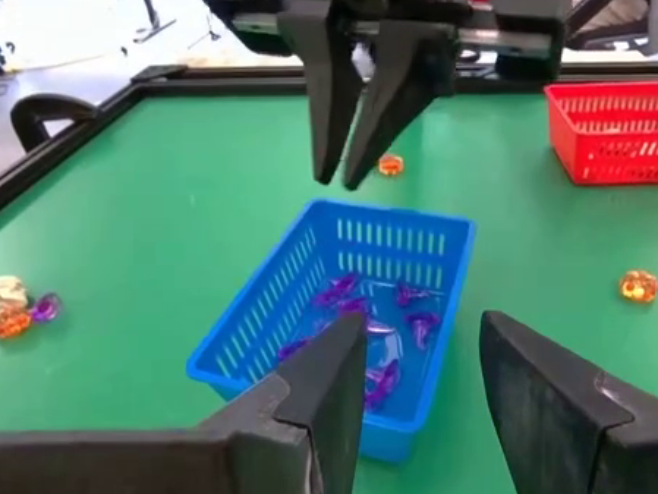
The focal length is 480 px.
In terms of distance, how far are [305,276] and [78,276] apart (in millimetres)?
186

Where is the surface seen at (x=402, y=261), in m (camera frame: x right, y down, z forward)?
(0.050, 0.010, 0.319)

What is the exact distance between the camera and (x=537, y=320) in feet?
0.951

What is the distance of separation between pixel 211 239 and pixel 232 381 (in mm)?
202

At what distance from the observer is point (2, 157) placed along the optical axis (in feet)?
7.924

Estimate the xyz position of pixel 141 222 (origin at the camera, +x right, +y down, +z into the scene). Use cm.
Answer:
(-16.2, -2.2, 43.3)

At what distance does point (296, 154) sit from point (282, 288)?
254 mm

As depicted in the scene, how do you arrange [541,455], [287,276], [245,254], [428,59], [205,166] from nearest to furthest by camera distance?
[541,455]
[428,59]
[287,276]
[245,254]
[205,166]

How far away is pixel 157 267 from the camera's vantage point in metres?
0.378

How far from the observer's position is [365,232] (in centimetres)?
32.0

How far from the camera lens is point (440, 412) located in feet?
0.804

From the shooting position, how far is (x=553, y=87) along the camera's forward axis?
449 millimetres

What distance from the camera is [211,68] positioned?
72.7 cm

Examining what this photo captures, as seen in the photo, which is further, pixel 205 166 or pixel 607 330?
pixel 205 166

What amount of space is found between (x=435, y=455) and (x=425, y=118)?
1.389 feet

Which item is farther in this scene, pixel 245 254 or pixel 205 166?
pixel 205 166

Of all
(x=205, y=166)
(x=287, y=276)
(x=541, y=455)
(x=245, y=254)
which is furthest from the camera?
(x=205, y=166)

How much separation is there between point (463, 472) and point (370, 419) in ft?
0.195

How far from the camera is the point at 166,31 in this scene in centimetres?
385.6

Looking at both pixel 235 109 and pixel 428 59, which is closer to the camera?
pixel 428 59

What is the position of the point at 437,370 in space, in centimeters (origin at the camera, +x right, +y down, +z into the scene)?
(4.7, 5.3, 20.2)

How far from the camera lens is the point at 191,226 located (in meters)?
0.419

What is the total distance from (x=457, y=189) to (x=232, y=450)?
0.415 meters
